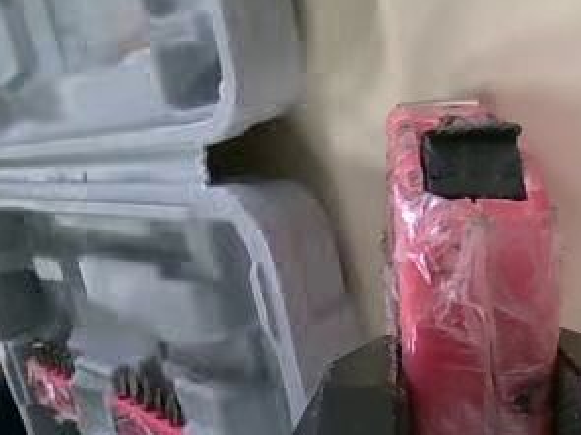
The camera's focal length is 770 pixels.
(1) Judging by depth only, is point (444,87) nearer to the viewer than the pink tape measure at (471,264)? Format: JSON
Solution: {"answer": false}
(2) How far away does point (532,374) sit from the point where this was shot, in mm? Format: JSON
Solution: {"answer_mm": 80}
